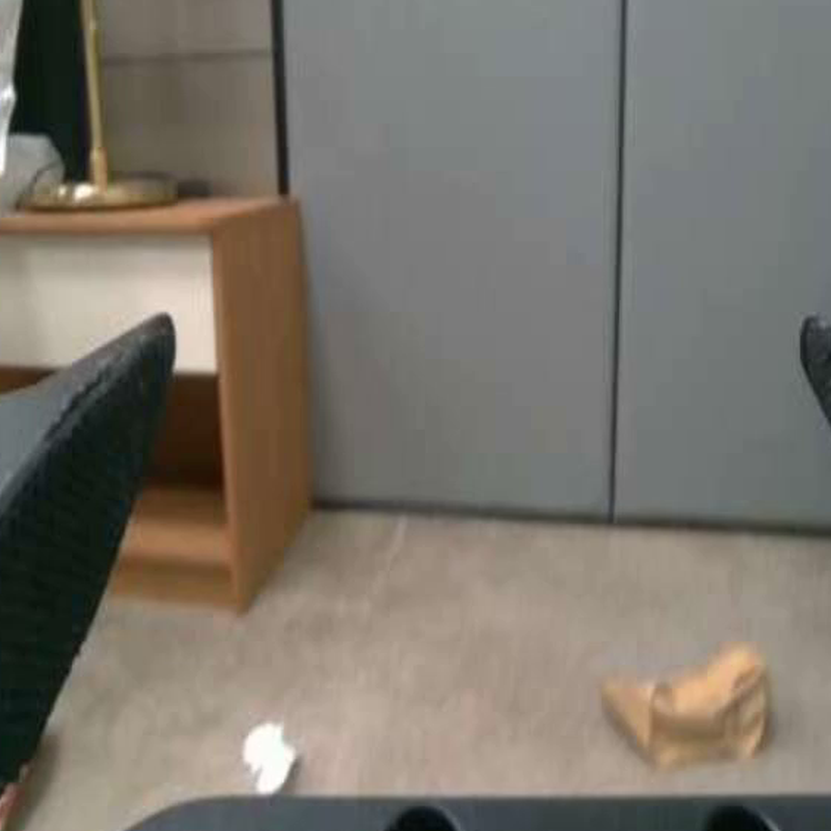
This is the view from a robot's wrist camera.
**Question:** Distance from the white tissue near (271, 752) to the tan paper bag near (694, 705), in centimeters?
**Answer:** 45.9 centimeters.

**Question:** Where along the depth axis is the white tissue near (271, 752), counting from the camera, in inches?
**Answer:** 30.2 inches.

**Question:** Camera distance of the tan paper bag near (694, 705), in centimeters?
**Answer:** 76.9 centimeters.

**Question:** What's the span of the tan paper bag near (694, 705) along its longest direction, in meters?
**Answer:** 0.171 meters.

